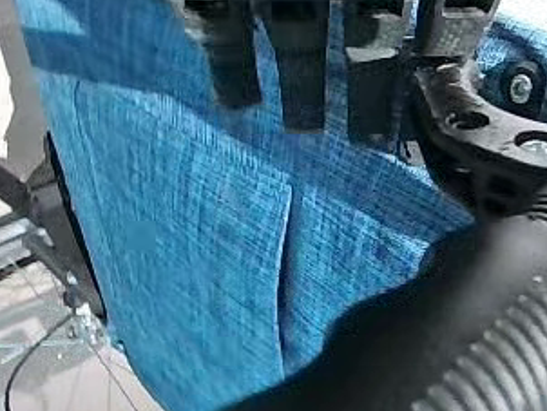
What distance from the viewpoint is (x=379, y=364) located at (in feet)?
0.199

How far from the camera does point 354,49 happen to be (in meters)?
0.128

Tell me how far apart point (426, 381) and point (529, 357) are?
1.4 cm

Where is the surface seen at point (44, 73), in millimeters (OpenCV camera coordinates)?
(-128, -76, 332)

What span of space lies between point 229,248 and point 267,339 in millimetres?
41

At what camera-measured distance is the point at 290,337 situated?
226 millimetres

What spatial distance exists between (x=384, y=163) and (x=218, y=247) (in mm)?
98

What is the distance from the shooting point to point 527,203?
8.7cm

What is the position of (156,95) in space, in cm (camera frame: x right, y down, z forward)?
(-4.9, -4.7, 24.2)

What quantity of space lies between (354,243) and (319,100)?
62 mm

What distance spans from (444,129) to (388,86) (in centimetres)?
2.7

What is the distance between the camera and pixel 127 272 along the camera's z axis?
14.06 inches

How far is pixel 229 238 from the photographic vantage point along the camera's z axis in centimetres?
23.5

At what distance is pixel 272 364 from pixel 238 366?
0.035 meters

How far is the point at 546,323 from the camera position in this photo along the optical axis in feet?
0.214

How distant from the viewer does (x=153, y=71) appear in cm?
24.1

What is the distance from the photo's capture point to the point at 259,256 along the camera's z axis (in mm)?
225

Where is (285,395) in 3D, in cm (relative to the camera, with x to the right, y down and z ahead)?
(0.2, 2.1, 6.2)
